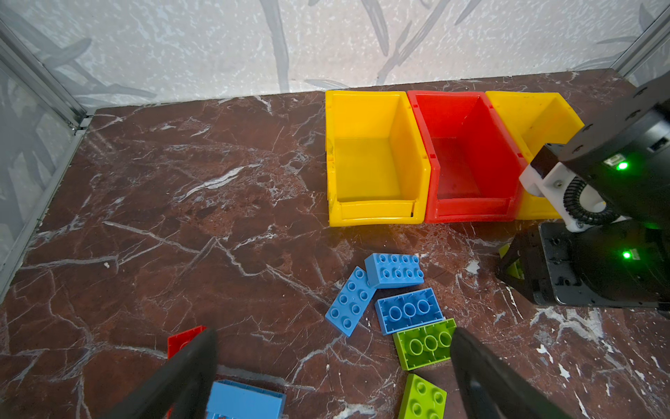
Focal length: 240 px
### Along the approach direction, how far is the yellow bin at <375, 152> past the fingertips? Tell me briefly.
It's 32.3 cm.

### What is the Euclidean distance from the gripper fingertips to the green brick at <424, 342>? Tell me briefly.
18.5 cm in a straight line.

### Do I correct left or right to get aligned with the blue lego at <350, 304>? Tell me briefly.
Right, judging by the image.

### For alignment with the yellow bin at <375, 152>, what lateral step should the arm take? Tell me briefly.
Estimate: 7.4 cm right.

### Tell me the along-axis distance from the gripper's tips to the blue lego at <350, 304>. Tell me briefly.
About 12.3 cm, forward only.

